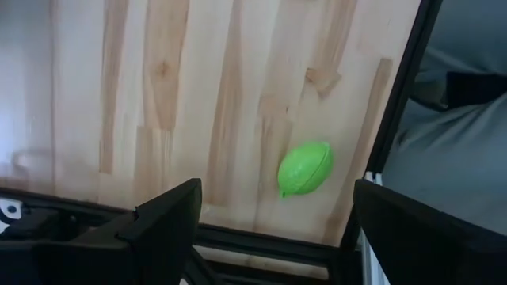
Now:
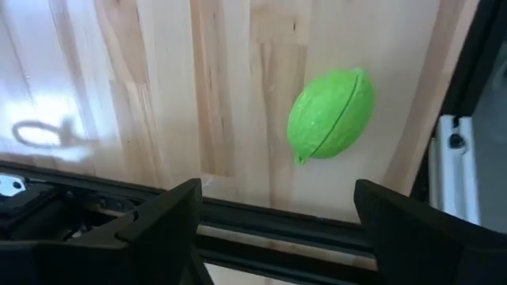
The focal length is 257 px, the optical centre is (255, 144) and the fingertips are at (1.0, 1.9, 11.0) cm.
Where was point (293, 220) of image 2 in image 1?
[269, 240]
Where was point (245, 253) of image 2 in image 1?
[229, 271]
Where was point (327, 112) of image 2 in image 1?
[309, 165]
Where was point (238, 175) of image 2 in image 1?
[231, 206]
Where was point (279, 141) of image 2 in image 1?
[266, 182]
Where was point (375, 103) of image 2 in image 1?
[333, 163]
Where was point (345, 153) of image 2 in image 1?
[311, 194]
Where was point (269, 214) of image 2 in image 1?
[251, 236]
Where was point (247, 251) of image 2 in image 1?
[231, 269]
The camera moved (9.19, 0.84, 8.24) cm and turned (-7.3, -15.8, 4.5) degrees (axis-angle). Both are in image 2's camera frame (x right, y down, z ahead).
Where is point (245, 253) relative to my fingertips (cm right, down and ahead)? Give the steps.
In image 1: (229, 271)
Lens distortion: small
Corrected for the turn = (229, 271) rotated by (7.3, 15.8, -4.5) degrees = (308, 233)
Disparity in x = 308 - 245 = 63 px
Pixels from centre = 308 - 255 = 53 px
Depth = (focal length * move right - pixels from centre * move ahead) / disparity = (257 * 9.19 - 53 * 8.24) / 63 = (2361.83 - 436.72) / 63 = 1925.11 / 63 = 30.6 cm
Right of the camera = (x - centre x) * depth / focal length = (245 - 255) * 30.6 / 257 = -1.2 cm
Down from the camera = (y - centre y) * depth / focal length = (253 - 144) * 30.6 / 257 = 13.0 cm
Offset = (right, down, depth) - fingertips = (-1.2, 13.0, 30.6) - (1.0, 1.9, 11.0) = (-2.2, 11.1, 19.6) cm
Between the fingers? no
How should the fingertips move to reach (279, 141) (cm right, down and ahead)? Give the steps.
In image 1: (266, 182)
Lens distortion: small
Corrected for the turn = (266, 182) rotated by (7.3, 15.8, -4.5) degrees = (341, 146)
Disparity in x = 341 - 279 = 62 px
Pixels from centre = 341 - 255 = 86 px
Depth = (focal length * move right - pixels from centre * move ahead) / disparity = (257 * 9.19 - 86 * 8.24) / 62 = (2361.83 - 708.64) / 62 = 1653.19 / 62 = 26.7 cm
Right of the camera = (x - centre x) * depth / focal length = (279 - 255) * 26.7 / 257 = 2.5 cm
Down from the camera = (y - centre y) * depth / focal length = (141 - 144) * 26.7 / 257 = -0.3 cm
Offset = (right, down, depth) - fingertips = (2.5, -0.3, 26.7) - (1.0, 1.9, 11.0) = (1.5, -2.2, 15.7) cm
Between the fingers? no
